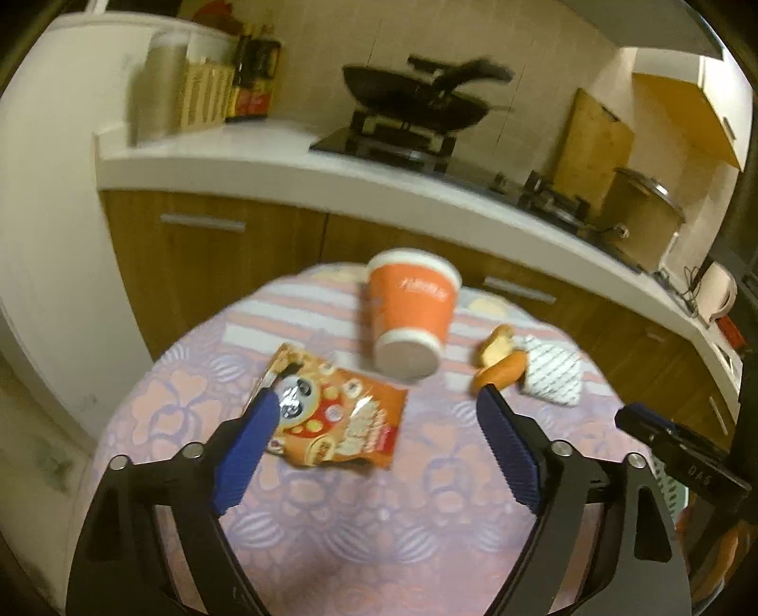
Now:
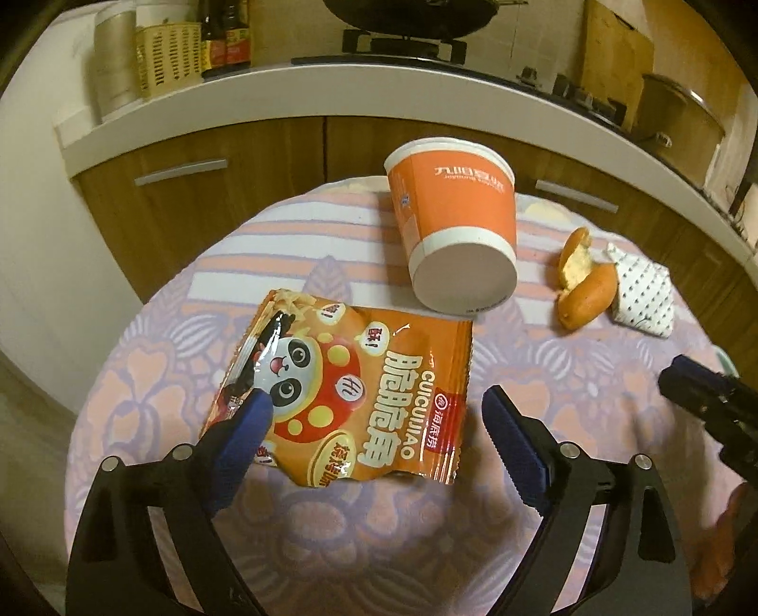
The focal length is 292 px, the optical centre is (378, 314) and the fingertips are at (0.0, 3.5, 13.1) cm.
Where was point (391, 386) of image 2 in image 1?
[359, 415]
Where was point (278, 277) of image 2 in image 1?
[287, 338]
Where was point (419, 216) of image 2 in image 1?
[386, 314]
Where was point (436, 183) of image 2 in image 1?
[401, 292]
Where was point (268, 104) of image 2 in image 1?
[286, 190]
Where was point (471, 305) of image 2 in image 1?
[413, 373]
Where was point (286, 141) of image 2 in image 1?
[295, 218]
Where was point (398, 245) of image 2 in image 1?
[369, 327]
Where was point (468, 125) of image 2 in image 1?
[437, 231]
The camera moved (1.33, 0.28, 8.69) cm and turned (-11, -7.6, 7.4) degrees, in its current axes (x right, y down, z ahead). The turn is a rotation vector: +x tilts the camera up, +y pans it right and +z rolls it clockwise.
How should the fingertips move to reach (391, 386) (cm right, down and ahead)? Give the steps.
Same point in image 1: (359, 415)
Lens distortion: too large to triangulate
Depth ~ 11.0 cm
Right of the camera = (x - centre x) * depth / focal length = (391 - 378) * 11.0 / 292 = 0.5 cm
Down from the camera = (y - centre y) * depth / focal length = (386 - 314) * 11.0 / 292 = 2.7 cm
Offset = (right, down, depth) - fingertips = (0.5, 2.7, 11.0) - (0.0, 3.5, 13.1) = (0.5, -0.8, -2.1) cm
Would the fingertips close on that exact spot? maybe
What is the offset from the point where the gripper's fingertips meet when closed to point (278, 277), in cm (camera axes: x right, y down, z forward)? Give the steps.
Same point in image 1: (287, 338)
Lens distortion: small
Corrected for the turn = (287, 338) rotated by (11, 7.6, -7.4) degrees = (328, 291)
Shift in x = 328 - 278 = 50 px
Pixels from centre = 328 - 378 = -50 px
Depth = (focal length * move right - pixels from centre * move ahead) / shift = (292 * 1.33 - (-50) * 8.69) / 50 = (388.36 - (-434.5)) / 50 = 822.86 / 50 = 16.5 cm
Right of the camera ~ -5.9 cm
Down from the camera ~ -2.2 cm
Offset = (right, down, depth) - fingertips = (-5.9, -2.2, 16.5) - (0.0, 3.5, 13.1) = (-5.9, -5.7, 3.4) cm
Would the fingertips close on that exact spot? no
